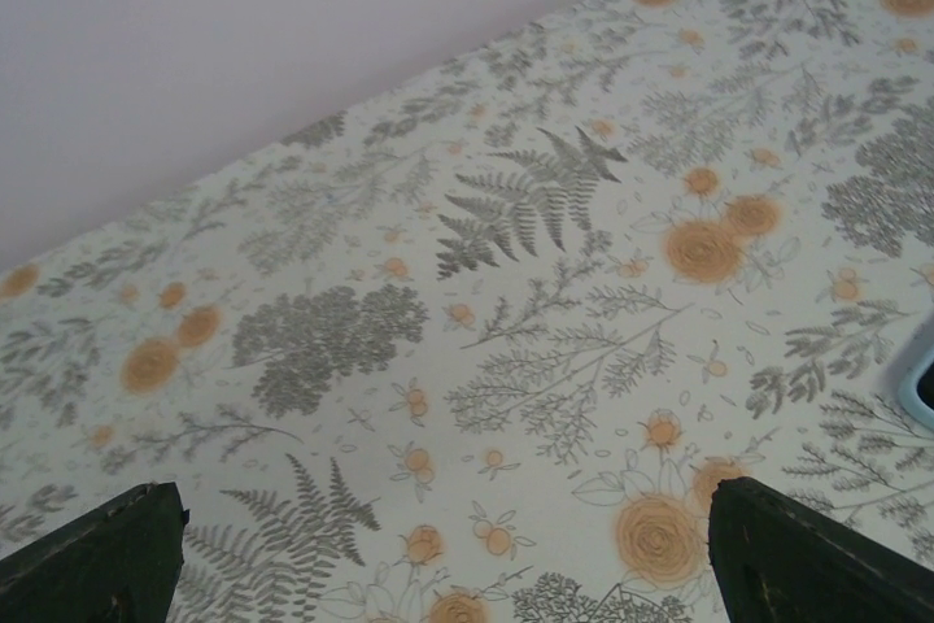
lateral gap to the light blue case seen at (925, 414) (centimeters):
23.3 to the right
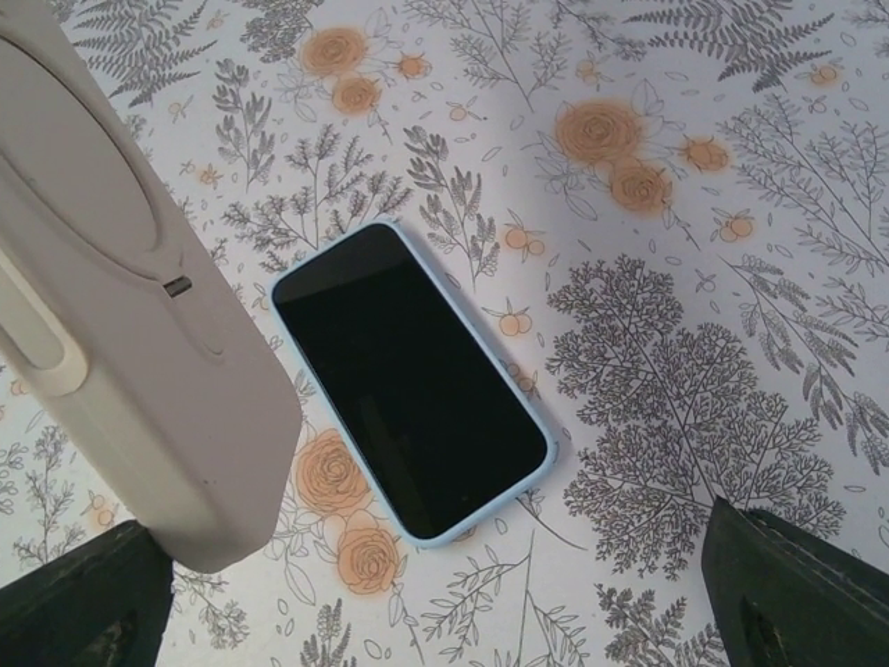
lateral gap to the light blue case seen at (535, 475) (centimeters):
3.5 to the right
